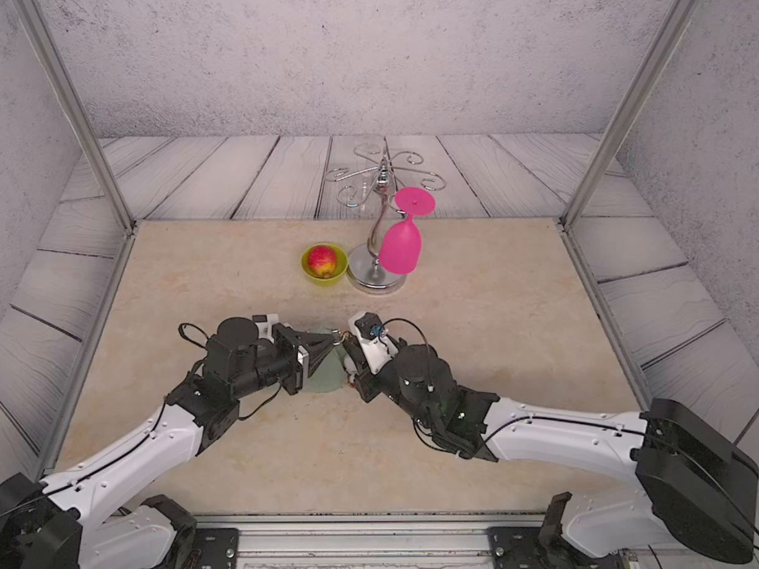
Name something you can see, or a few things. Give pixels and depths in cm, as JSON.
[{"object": "pink plastic wine glass", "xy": [401, 243], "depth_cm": 91.1}, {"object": "silver metal glass rack", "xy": [382, 168], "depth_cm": 90.6}]
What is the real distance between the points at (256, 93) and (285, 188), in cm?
26.4
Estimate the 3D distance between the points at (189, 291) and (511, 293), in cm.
75.6
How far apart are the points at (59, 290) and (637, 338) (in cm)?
123.7
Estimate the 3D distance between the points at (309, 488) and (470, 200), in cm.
80.3
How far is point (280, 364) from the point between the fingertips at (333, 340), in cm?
11.8
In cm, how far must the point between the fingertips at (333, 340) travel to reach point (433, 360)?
20.8
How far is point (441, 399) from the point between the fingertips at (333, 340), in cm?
22.5
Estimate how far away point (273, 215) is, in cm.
126.1
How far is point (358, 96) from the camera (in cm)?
100.6
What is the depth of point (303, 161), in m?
1.130
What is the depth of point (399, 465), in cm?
84.1
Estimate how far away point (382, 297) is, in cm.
108.8
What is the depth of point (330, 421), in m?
0.892
